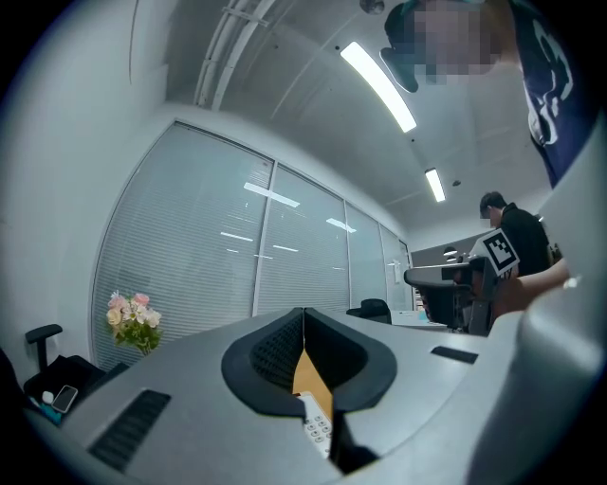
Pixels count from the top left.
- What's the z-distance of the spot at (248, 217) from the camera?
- Approx. 1095 mm
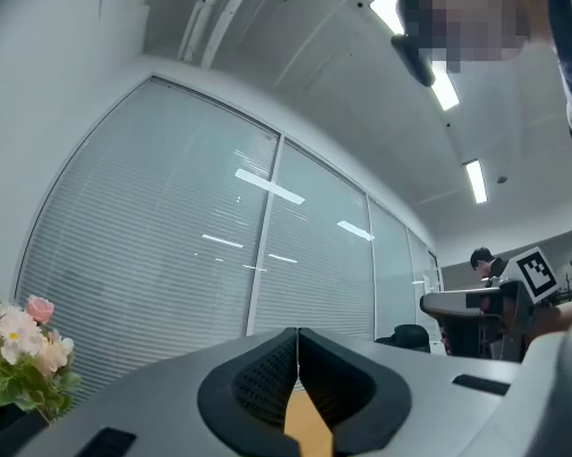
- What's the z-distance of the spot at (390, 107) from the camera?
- Approx. 1959 mm
